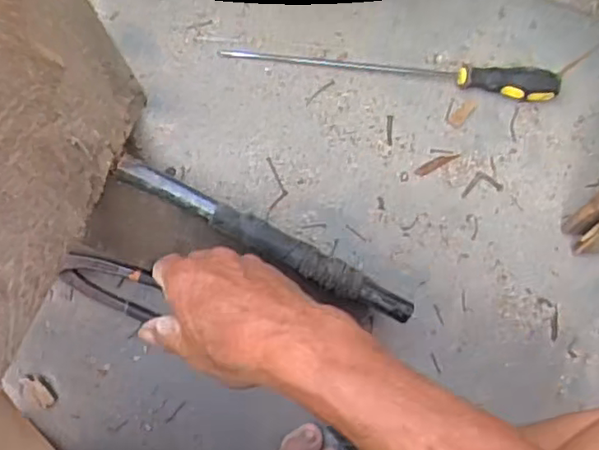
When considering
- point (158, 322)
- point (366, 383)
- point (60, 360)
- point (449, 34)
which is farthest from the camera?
point (449, 34)

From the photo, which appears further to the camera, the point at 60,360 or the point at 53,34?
the point at 60,360

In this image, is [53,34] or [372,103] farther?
[372,103]

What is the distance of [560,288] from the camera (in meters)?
0.698

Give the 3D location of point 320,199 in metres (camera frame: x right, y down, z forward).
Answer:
(0.021, -0.026, 0.651)

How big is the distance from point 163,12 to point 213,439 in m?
0.422

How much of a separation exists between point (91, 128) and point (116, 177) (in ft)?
0.435

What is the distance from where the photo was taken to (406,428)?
0.317 metres

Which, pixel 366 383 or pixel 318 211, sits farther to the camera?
pixel 318 211

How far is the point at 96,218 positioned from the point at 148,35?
7.43 inches

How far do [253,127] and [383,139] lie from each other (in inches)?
5.39

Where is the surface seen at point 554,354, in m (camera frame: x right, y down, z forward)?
(0.276, 0.140, 0.697)

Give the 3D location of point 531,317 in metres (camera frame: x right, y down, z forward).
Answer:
(0.248, 0.099, 0.691)

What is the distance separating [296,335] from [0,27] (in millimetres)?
254

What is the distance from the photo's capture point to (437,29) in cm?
67.0

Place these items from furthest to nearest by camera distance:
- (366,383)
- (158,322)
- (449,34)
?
1. (449,34)
2. (158,322)
3. (366,383)

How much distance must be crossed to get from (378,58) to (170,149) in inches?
9.18

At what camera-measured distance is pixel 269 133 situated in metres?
0.638

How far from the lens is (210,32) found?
62.6 centimetres

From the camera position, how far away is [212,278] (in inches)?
15.25

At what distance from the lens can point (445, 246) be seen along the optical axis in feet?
2.215

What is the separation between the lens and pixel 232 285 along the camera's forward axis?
38.2 centimetres

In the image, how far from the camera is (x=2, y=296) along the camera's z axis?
259 mm
